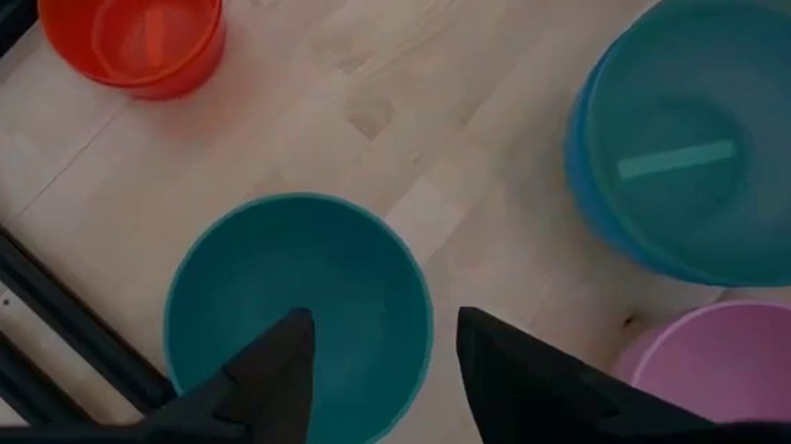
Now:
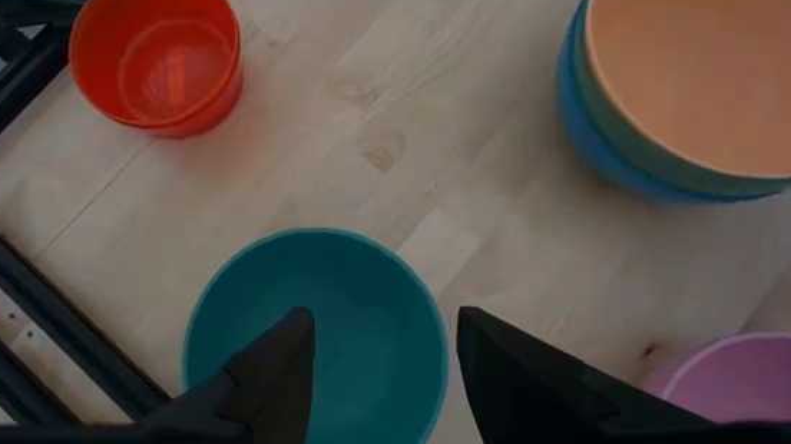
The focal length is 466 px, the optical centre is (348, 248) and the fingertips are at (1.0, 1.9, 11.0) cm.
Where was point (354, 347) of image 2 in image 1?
[341, 315]
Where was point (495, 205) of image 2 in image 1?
[481, 175]
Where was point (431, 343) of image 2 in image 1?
[418, 312]
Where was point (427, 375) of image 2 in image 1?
[413, 344]
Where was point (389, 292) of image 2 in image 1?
[376, 260]
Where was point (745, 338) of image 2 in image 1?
[721, 306]
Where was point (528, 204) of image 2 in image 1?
[514, 176]
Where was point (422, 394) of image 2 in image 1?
[407, 362]
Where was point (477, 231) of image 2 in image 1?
[463, 201]
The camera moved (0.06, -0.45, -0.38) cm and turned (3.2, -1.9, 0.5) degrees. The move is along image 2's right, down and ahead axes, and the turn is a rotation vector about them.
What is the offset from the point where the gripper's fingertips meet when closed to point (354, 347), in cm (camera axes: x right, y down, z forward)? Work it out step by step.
In image 1: (341, 315)
Lens distortion: small
Corrected for the turn = (341, 315) rotated by (-3.2, 1.9, -0.5) degrees = (357, 342)
Shift in y = 342 - 347 = -5 px, too small to triangulate
Estimated depth ≈ 31.5 cm
Right of the camera = (x - centre x) * depth / focal length = (354 - 348) * 31.5 / 466 = 0.4 cm
Down from the camera = (y - centre y) * depth / focal length = (347 - 248) * 31.5 / 466 = 6.7 cm
Offset = (right, down, depth) - fingertips = (0.4, 6.7, 31.5) - (1.0, 1.9, 11.0) = (-0.6, 4.8, 20.5) cm
Between the fingers? no
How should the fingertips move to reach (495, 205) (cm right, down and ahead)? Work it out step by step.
In image 1: (481, 175)
Lens distortion: small
Corrected for the turn = (481, 175) rotated by (-3.2, 1.9, -0.5) degrees = (496, 200)
Shift in y = 200 - 205 = -5 px, too small to triangulate
Estimated depth ≈ 34.0 cm
Right of the camera = (x - centre x) * depth / focal length = (495 - 348) * 34.0 / 466 = 10.7 cm
Down from the camera = (y - centre y) * depth / focal length = (205 - 248) * 34.0 / 466 = -3.1 cm
Offset = (right, down, depth) - fingertips = (10.7, -3.1, 34.0) - (1.0, 1.9, 11.0) = (9.7, -5.0, 23.0) cm
Between the fingers? no
